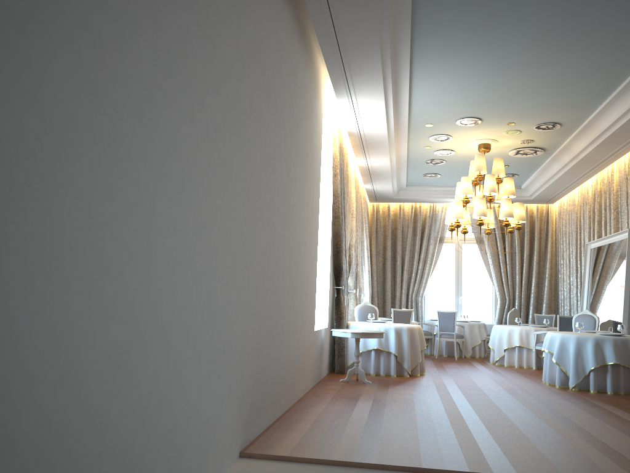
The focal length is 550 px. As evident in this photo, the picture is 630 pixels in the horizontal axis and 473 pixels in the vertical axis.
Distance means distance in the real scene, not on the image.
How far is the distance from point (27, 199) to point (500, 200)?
997 centimetres

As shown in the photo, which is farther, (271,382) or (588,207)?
(588,207)

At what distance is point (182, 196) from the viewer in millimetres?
2997

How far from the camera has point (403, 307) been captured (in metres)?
14.9

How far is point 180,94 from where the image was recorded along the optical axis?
9.66 ft

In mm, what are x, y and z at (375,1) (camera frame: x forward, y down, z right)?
(5269, -2267, 585)

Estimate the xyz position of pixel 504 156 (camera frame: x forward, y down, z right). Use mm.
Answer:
(11327, -1654, 3928)

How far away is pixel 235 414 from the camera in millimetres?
4035

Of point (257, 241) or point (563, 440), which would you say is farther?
point (563, 440)

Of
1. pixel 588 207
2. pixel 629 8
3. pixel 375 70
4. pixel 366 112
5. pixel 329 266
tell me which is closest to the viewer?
pixel 629 8

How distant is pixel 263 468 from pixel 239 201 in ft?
6.35

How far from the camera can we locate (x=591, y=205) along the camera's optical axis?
11.9 meters

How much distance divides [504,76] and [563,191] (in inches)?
267

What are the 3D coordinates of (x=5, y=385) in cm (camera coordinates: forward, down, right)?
(168, 46, -96)

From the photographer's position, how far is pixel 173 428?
2.93 m

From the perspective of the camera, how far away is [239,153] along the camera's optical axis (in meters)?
4.01

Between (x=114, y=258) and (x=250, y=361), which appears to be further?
(x=250, y=361)

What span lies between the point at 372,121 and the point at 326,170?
1.17 metres

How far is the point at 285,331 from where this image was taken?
18.8 feet

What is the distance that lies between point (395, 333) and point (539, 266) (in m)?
7.48

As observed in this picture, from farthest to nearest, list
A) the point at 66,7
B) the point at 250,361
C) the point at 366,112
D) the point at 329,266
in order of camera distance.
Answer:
the point at 329,266 > the point at 366,112 > the point at 250,361 > the point at 66,7

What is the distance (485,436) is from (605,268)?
6.85m

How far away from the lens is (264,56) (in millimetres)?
4650
